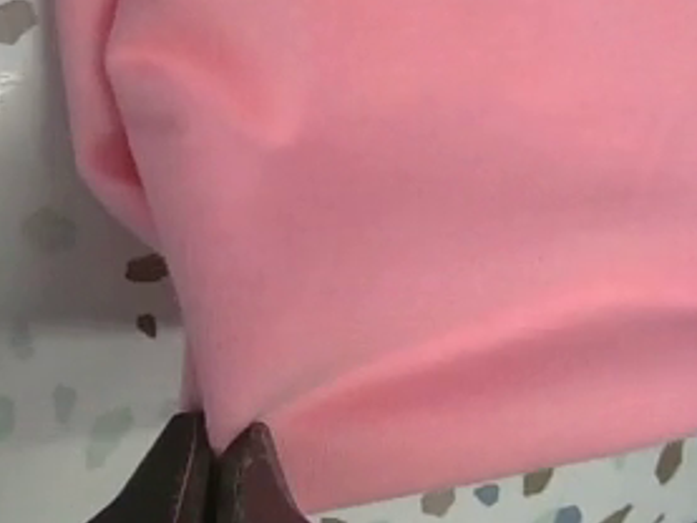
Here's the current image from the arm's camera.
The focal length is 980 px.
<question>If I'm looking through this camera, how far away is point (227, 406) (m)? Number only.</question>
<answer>0.147</answer>
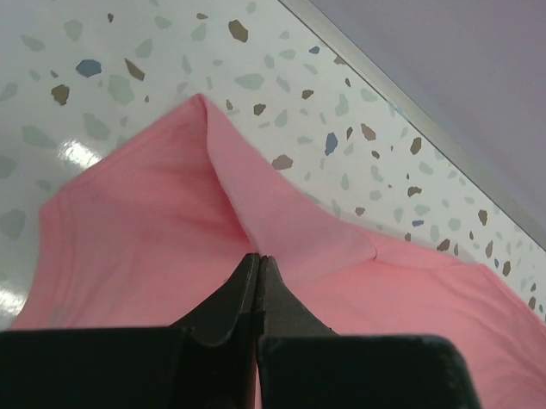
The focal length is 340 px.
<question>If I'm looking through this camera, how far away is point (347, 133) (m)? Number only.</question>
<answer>0.314</answer>
